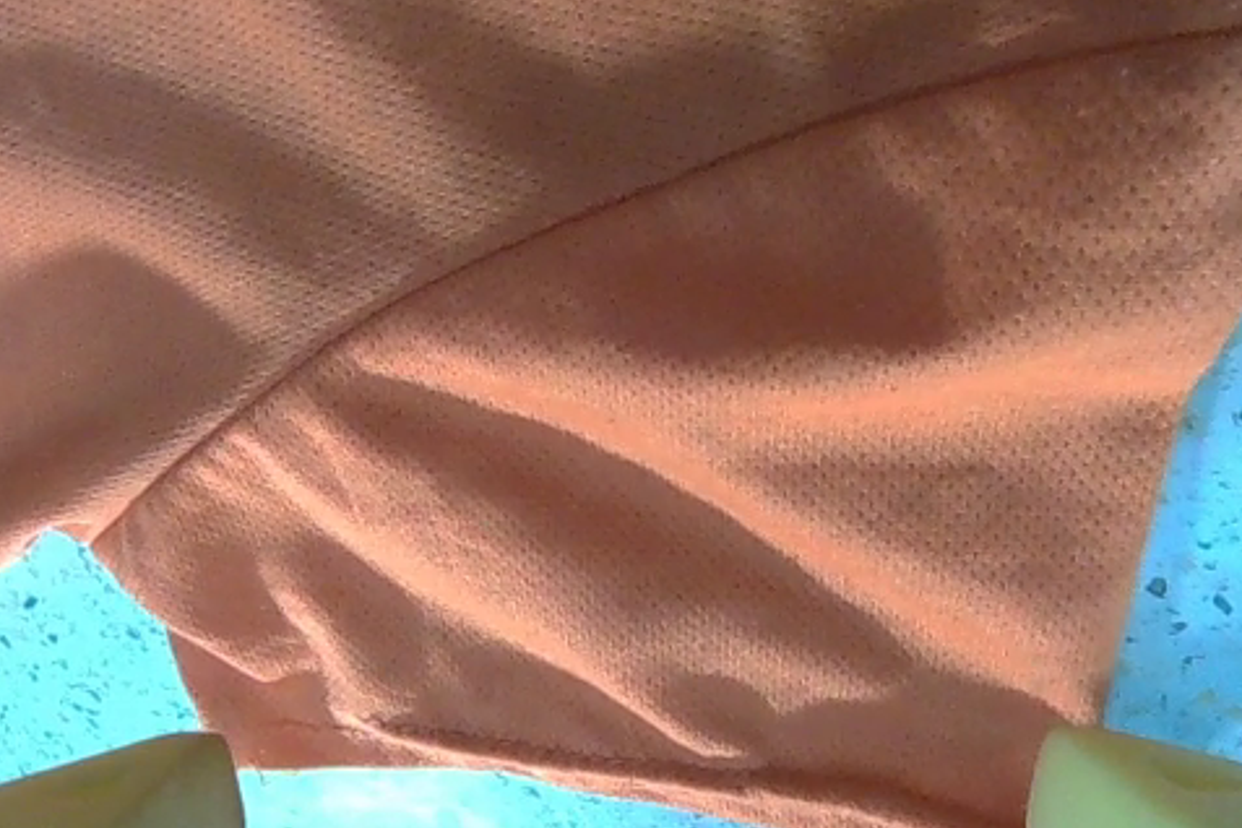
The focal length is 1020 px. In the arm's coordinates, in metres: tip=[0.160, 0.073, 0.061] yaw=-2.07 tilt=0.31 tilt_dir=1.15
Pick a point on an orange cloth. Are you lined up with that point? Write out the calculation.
Orange cloth: at (605, 264)
Going straight down, the gripper lands at: (742, 503)
Gap right in the image: about -0.019 m
Gap up in the image: about 0.031 m
Image right, in the arm's axes = (cos(yaw), sin(yaw)) = (cos(-2.07), sin(-2.07)) = (-0.479, -0.878)
Image up, in the arm's axes = (-sin(yaw), cos(yaw)) = (0.878, -0.479)
Move = gap right * image right + gap up * image up = -0.019 * (-0.479, -0.878) + 0.031 * (0.878, -0.479) = (0.036, 0.002) m
Goal = tip + move = (0.160, 0.073) + (0.036, 0.002) = (0.196, 0.075) m
Distance to move = sqrt(0.036^2 + 0.002^2) = 0.036 m
Lined up (within 0.02 m)? 0.036 >= 0.02, so no
